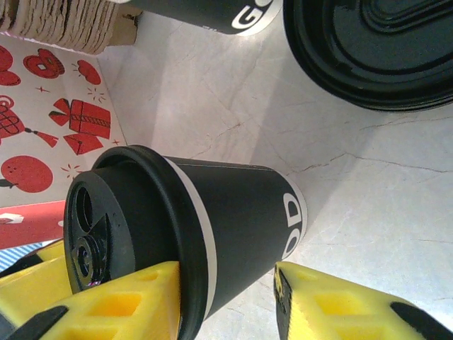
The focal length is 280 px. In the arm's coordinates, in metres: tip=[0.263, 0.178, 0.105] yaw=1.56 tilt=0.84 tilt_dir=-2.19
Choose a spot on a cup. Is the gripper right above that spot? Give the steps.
Cup: at (234, 206)
Spot straight below the gripper: (227, 275)
Offset right in the picture ≈ -0.009 m, after correcting for the viewing angle (in raw pixels, the point is right of the landing spot)
Offset up in the picture ≈ 0.021 m
Picture right, in the arm's axes = (cos(yaw), sin(yaw)) = (cos(1.56), sin(1.56)) = (0.011, 1.000)
Picture up, in the arm's axes = (-sin(yaw), cos(yaw)) = (-1.000, 0.011)
Move = offset right × picture right + offset up × picture up = -0.009 × (0.011, 1.000) + 0.021 × (-1.000, 0.011) = (-0.021, -0.009) m
Target = tip + move = (0.263, 0.178) + (-0.021, -0.009) = (0.242, 0.169) m
Distance to move = √((-0.021)² + (-0.009)²) = 0.023 m
Lined up (within 0.02 m)? 0.023 ≥ 0.02, so no
